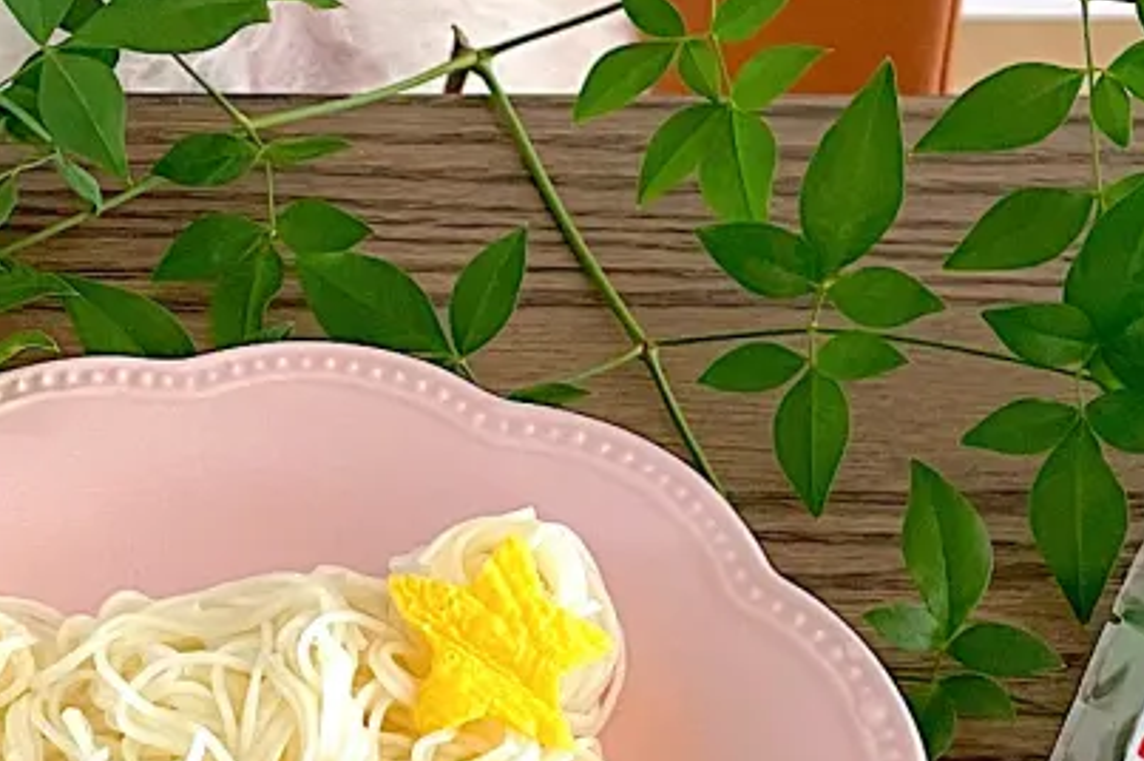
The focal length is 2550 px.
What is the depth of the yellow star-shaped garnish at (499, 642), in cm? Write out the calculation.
Opposite edges: (408, 642), (610, 642)
Physical span ≈ 4.3 cm
Apparent span = 610 − 408 = 202 px
Depth = focal length × physical span ÷ apparent span = 2550 × 4.3 ÷ 202 = 54.3 cm
